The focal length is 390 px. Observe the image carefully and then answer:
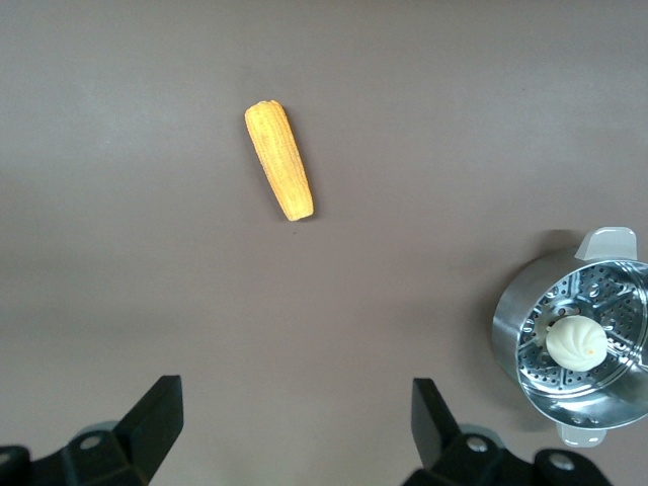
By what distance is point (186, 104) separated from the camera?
51.6cm

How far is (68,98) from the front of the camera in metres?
0.513

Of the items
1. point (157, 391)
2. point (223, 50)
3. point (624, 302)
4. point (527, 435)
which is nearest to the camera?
point (157, 391)

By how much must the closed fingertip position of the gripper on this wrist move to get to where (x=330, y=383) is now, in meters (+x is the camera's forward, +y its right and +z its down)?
(0.435, 0.017, 0.153)

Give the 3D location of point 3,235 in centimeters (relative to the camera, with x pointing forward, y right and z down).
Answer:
(54.8, -45.7, -1.3)

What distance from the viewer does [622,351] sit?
58.1 centimetres

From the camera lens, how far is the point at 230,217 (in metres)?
0.546

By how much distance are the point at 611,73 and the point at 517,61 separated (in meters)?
0.126

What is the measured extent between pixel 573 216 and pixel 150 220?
596 mm

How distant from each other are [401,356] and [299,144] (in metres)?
0.345

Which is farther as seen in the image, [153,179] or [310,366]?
[310,366]

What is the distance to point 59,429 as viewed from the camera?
0.611 metres

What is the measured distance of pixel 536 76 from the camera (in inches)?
20.18

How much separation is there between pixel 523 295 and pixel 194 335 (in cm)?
46.9

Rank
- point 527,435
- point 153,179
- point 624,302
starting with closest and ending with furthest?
point 153,179 < point 624,302 < point 527,435

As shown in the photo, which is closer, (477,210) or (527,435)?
(477,210)

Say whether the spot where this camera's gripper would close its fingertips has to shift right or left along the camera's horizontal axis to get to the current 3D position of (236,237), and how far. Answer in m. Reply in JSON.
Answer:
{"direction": "left", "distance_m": 0.116}

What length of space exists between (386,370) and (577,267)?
29.7 centimetres

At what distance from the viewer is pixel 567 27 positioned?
501 millimetres

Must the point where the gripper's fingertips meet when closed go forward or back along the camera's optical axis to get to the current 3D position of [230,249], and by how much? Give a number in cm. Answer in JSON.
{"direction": "forward", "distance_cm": 39.2}

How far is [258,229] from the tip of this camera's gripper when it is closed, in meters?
0.404

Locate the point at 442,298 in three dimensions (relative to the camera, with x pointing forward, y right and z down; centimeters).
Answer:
(57.3, 17.0, 7.8)

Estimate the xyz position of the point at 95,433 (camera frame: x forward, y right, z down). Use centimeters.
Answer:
(11.1, -6.6, 5.4)

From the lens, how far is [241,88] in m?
0.512

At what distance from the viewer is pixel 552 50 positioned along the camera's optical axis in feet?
1.661

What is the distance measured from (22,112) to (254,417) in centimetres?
54.1

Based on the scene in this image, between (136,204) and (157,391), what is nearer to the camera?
(157,391)
